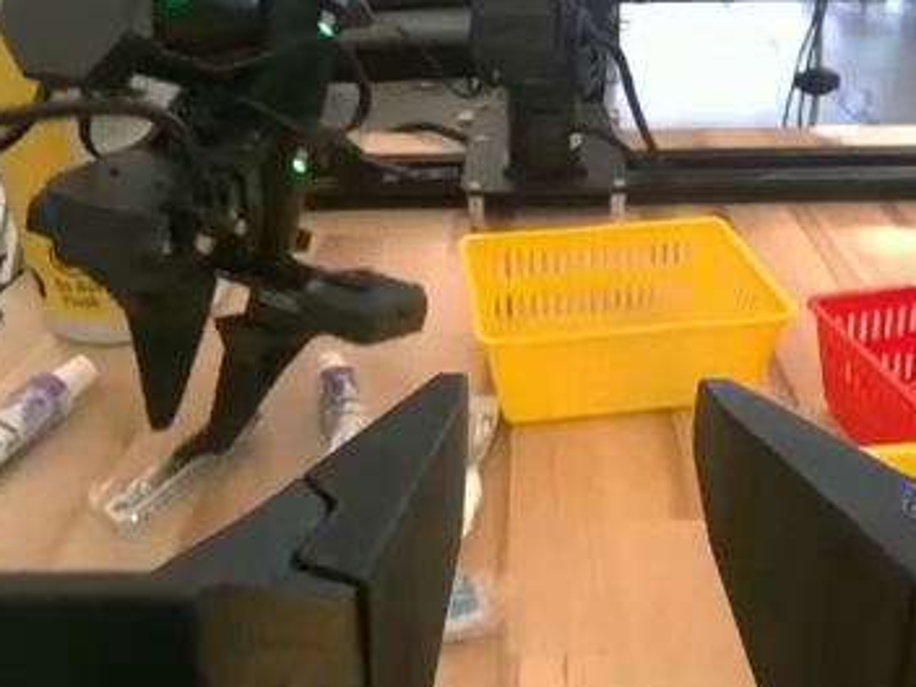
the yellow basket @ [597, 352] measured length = 17 centimetres
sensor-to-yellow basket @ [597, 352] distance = 40 centimetres
